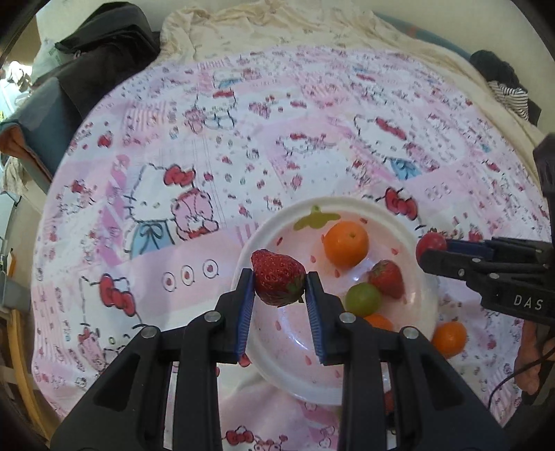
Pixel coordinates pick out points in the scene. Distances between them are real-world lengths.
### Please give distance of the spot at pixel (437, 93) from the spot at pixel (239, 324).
Approximately 733mm.

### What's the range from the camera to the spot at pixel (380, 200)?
Roughly 227mm from the viewpoint.

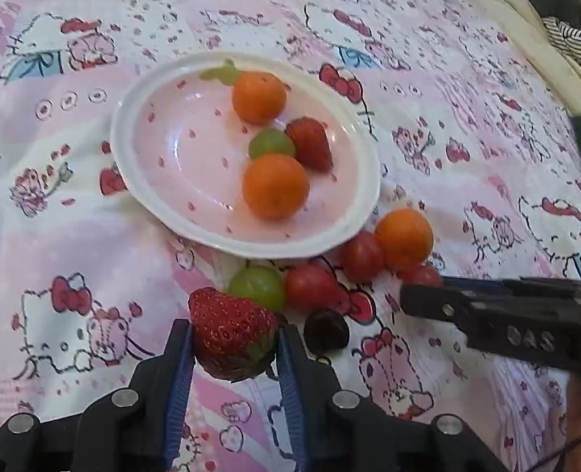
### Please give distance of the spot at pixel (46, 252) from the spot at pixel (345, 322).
Approximately 172mm.

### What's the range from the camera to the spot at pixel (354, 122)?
Roughly 287mm from the viewpoint.

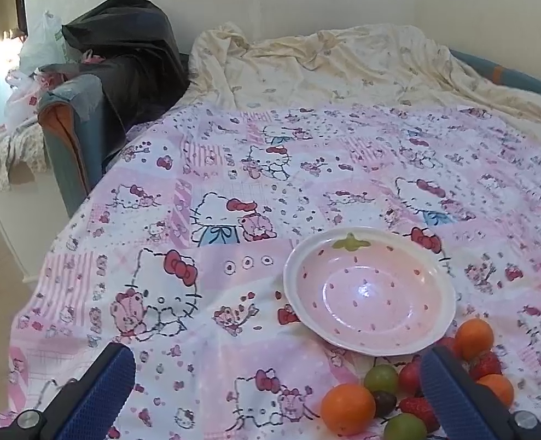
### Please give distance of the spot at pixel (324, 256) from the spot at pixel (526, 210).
Approximately 404mm.

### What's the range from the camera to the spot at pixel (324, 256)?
Roughly 416mm from the viewpoint.

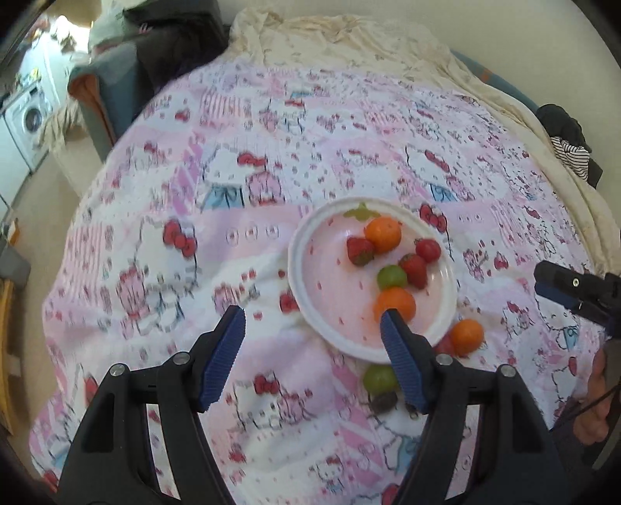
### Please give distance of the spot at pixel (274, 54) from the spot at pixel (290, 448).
Approximately 1148mm.

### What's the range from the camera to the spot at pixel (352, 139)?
Roughly 387mm from the viewpoint.

